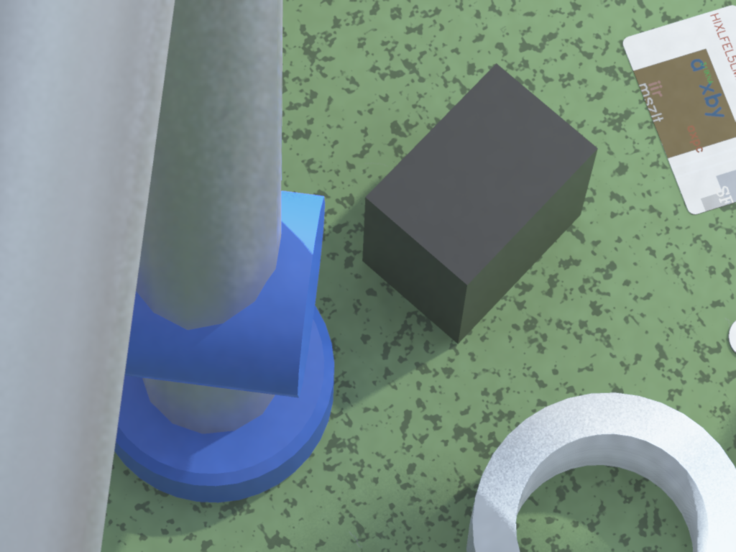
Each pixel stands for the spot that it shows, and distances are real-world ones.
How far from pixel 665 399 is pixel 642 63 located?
0.496 ft

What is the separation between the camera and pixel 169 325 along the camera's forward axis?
102.2cm

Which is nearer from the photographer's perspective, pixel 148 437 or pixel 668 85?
pixel 148 437

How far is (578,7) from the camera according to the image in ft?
4.085

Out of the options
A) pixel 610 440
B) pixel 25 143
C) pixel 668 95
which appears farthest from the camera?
pixel 668 95

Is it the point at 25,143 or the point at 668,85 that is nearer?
the point at 25,143

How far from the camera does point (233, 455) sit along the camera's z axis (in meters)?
1.142

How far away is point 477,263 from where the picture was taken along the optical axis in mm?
1124

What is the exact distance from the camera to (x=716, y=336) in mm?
1198

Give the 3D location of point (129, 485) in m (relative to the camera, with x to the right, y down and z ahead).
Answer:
(-0.098, 0.086, 1.173)

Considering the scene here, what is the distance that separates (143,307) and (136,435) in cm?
13.5

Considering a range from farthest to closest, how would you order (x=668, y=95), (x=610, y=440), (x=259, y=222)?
(x=668, y=95) → (x=610, y=440) → (x=259, y=222)

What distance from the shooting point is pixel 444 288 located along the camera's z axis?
3.765 ft

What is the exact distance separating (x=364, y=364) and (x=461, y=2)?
0.170 metres

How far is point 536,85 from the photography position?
123.3cm

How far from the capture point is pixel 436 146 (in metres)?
1.139

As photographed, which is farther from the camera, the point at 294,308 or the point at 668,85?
the point at 668,85

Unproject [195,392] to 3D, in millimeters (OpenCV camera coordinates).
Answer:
(-66, 44, 1089)

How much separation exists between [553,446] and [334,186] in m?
0.162

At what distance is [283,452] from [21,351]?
0.616 metres

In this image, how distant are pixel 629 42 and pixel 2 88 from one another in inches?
28.95

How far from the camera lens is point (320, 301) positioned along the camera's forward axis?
1200 millimetres

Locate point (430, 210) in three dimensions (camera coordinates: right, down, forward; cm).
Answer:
(2.5, -2.6, 113.1)
